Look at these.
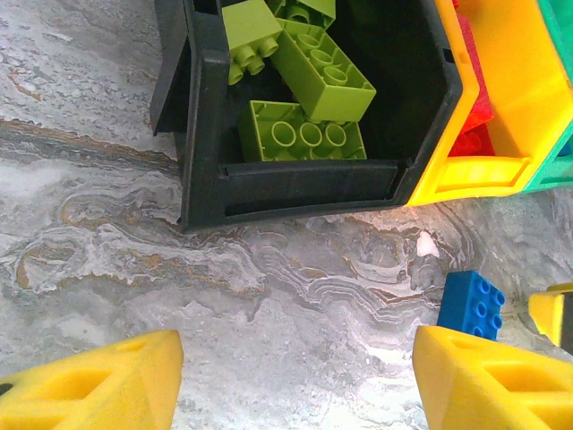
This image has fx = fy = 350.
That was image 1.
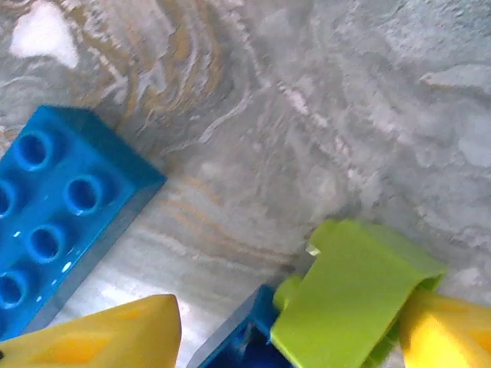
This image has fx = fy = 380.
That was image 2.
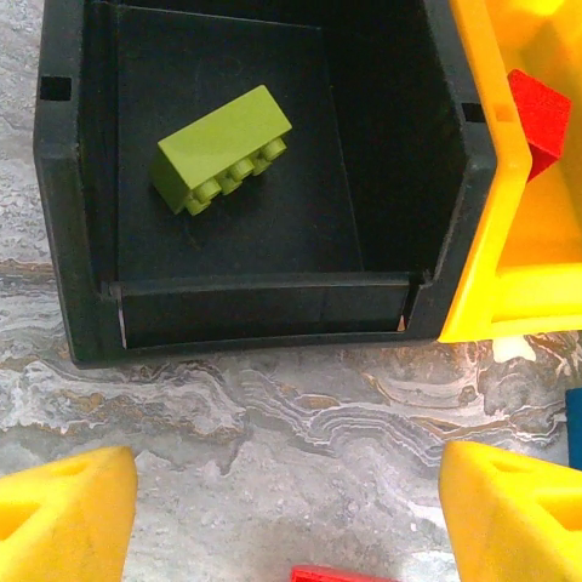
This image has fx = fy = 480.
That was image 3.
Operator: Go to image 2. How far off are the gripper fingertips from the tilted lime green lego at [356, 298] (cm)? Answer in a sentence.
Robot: The separation between the fingertips and the tilted lime green lego at [356, 298] measures 2 cm.
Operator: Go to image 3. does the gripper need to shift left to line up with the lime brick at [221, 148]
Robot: Yep.
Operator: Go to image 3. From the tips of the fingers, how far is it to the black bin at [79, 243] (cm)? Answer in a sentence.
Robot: The separation between the fingertips and the black bin at [79, 243] measures 7 cm.
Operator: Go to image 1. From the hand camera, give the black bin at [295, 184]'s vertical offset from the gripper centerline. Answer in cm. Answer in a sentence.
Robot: Measured in the wrist cam image, the black bin at [295, 184]'s vertical distance from the end effector's aim line is 2 cm up.
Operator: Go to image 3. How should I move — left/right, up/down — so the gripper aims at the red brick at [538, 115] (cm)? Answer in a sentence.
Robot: Aligning the claw with the red brick at [538, 115] in the gripper's own frame takes 11 cm right and 5 cm up.
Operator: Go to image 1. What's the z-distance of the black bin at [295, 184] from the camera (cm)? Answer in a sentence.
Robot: The black bin at [295, 184] lies at roughly 14 cm from the camera.
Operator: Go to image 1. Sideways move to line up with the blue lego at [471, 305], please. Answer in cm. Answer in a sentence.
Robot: The off-center distance of the blue lego at [471, 305] from the gripper centerline is 11 cm right.
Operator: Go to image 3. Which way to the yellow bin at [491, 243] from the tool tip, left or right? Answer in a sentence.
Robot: Compared with the jaws, the yellow bin at [491, 243] is off to the right.
